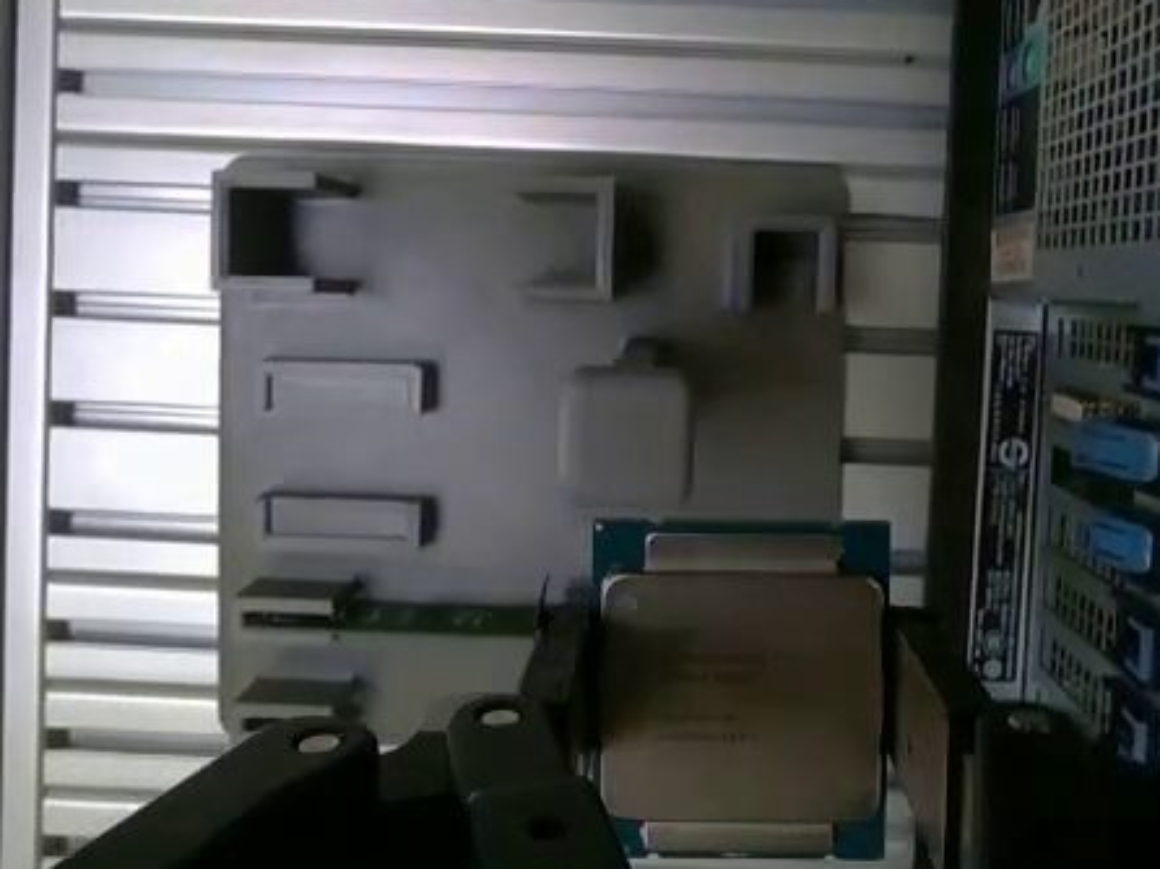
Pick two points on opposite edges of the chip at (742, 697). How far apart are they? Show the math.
Actual size ≈ 3.8 cm
Edges: (742, 576), (742, 823)
Size in the image = 823 - 576 = 247 px
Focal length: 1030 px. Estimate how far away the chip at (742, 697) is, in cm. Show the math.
Distance = focal length * actual size / size in the image = 1030 * 3.8 / 247 = 15.8 cm
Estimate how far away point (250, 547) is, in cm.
36.2
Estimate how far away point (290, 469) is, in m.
0.36
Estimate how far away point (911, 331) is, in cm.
36.3
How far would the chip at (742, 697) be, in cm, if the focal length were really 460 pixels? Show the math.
Distance = focal length * actual size / size in the image = 460 * 3.8 / 247 = 7.1 cm
